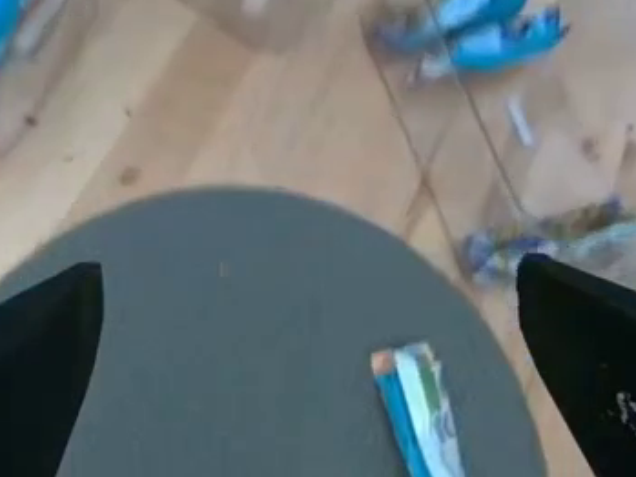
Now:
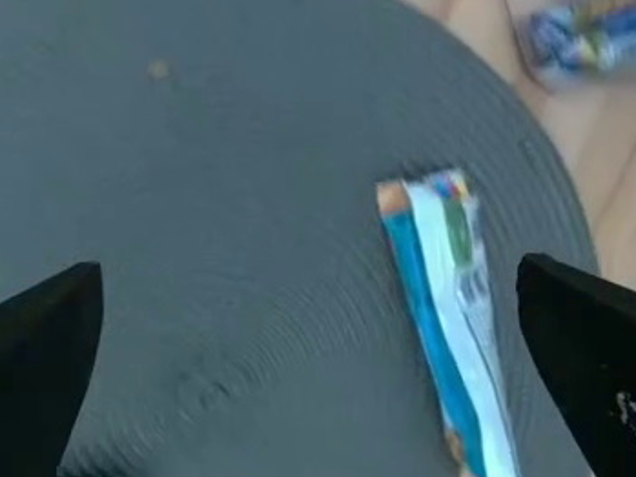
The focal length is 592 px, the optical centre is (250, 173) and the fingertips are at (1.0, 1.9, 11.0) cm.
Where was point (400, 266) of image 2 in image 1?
[390, 415]
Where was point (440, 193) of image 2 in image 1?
[415, 359]
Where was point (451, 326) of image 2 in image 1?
[431, 459]
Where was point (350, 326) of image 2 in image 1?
[357, 465]
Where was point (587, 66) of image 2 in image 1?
[502, 272]
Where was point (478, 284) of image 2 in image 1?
[446, 429]
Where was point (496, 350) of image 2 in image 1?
out of view
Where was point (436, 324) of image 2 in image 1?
[420, 457]
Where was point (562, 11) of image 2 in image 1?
[484, 235]
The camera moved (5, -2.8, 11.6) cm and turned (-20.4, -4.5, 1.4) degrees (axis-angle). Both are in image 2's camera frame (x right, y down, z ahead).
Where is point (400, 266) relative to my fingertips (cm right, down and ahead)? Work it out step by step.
Same point in image 1: (390, 415)
Lens distortion: small
With the camera's turn undone = (390, 415) rotated by (20.4, 4.5, -1.4) degrees = (431, 191)
Shift in y = 191 − 266 = -75 px
Pixels from centre = 191 − 173 = 18 px
Depth = (focal length × move down − pixels from centre × move ahead) ÷ shift = (592 × (-2.8) − 18 × 11.6) ÷ (-75) = (-1657.6 − 208.8) ÷ (-75) = -1866.4 ÷ (-75) = 24.9 cm
Right of the camera = (x − centre x) × depth ÷ focal length = (400 − 250) × 24.9 ÷ 592 = 6.3 cm
Down from the camera = (y − centre y) × depth ÷ focal length = (266 − 173) × 24.9 ÷ 592 = 3.9 cm
From the fingertips = (right, down, depth) − fingertips = (6.3, 3.9, 24.9) − (1.0, 1.9, 11.0) = (5.3, 2.0, 13.9) cm
Between the fingers? no
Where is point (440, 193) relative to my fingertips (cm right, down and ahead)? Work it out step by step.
Same point in image 1: (415, 359)
Lens distortion: small
With the camera's turn undone = (415, 359) rotated by (20.4, 4.5, -1.4) degrees = (460, 140)
Shift in y = 140 − 193 = -53 px
Pixels from centre = 140 − 173 = -33 px
Depth = (focal length × move down − pixels from centre × move ahead) ÷ shift = (592 × (-2.8) − (-33) × 11.6) ÷ (-53) = (-1657.6 − (-382.8)) ÷ (-53) = -1274.8 ÷ (-53) = 24.1 cm
Right of the camera = (x − centre x) × depth ÷ focal length = (440 − 250) × 24.1 ÷ 592 = 7.7 cm
Down from the camera = (y − centre y) × depth ÷ focal length = (193 − 173) × 24.1 ÷ 592 = 0.8 cm
From the fingertips = (right, down, depth) − fingertips = (7.7, 0.8, 24.1) − (1.0, 1.9, 11.0) = (6.7, -1.1, 13.1) cm
Between the fingers? no
